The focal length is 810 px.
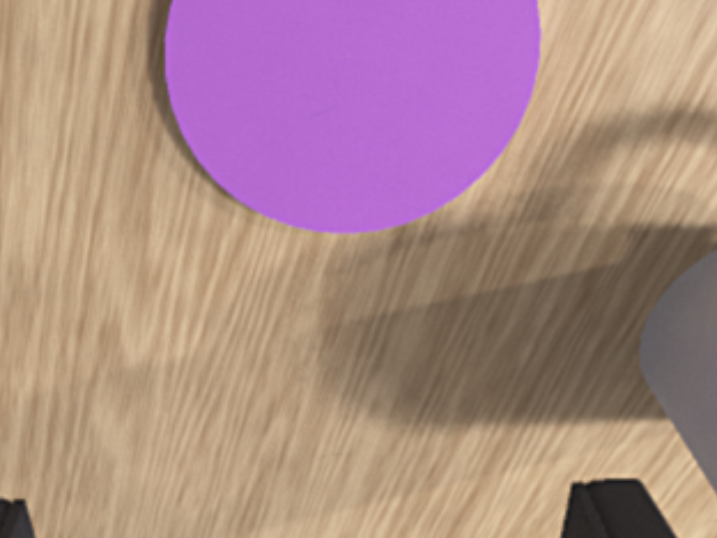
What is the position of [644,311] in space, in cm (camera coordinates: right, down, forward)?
(9.5, 1.4, 27.8)

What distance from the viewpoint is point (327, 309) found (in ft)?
0.868

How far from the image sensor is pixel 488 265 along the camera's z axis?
262mm

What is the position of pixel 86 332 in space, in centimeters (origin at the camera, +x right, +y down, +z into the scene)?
(-8.9, 2.1, 26.0)

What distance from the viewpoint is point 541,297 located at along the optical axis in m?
0.271

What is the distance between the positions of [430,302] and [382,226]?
1.41 inches

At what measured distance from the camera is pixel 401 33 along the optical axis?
21.6 cm

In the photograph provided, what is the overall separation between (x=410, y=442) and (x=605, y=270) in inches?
3.66

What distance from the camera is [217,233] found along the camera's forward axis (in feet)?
0.807

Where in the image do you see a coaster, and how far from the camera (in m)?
(352, 44), 0.217 m

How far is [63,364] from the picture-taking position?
26.6 cm

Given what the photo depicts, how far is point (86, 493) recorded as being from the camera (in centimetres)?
29.8

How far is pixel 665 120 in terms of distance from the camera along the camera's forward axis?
0.242 m
